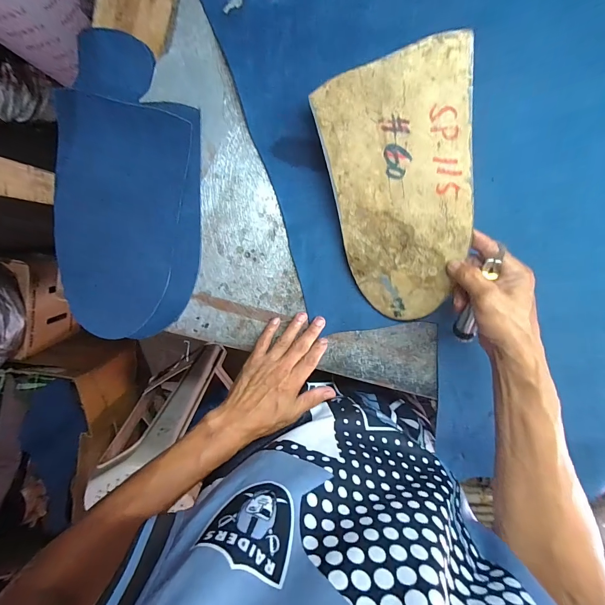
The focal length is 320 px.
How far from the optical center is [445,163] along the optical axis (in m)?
0.33

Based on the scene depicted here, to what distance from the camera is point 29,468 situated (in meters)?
1.20

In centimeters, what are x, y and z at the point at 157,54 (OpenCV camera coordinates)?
(-17.2, -29.4, 38.2)

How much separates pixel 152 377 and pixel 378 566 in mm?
1357

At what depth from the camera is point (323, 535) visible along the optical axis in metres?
0.23

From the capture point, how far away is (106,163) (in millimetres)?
393

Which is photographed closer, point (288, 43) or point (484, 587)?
point (484, 587)

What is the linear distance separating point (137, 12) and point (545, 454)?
2.133ft

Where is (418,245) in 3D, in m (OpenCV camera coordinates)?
(0.135, -0.066, 0.374)

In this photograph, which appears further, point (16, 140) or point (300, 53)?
point (16, 140)

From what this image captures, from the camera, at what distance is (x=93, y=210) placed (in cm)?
40.2

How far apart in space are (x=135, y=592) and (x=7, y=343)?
119.6cm

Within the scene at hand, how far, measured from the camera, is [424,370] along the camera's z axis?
0.45 m

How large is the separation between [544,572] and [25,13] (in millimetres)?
1056

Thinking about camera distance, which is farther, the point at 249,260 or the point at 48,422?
the point at 48,422

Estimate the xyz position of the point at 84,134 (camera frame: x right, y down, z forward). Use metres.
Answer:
(-0.258, -0.199, 0.383)

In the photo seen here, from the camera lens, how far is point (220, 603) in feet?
0.57

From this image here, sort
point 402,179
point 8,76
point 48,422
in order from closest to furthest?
point 402,179 < point 8,76 < point 48,422

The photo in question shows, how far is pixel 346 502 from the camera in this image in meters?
0.27

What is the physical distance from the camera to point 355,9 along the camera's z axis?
0.38 metres

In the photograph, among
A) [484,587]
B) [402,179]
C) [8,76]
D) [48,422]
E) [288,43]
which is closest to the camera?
[484,587]

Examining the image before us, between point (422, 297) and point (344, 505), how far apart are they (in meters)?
0.25

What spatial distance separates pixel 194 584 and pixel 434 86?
16.78 inches
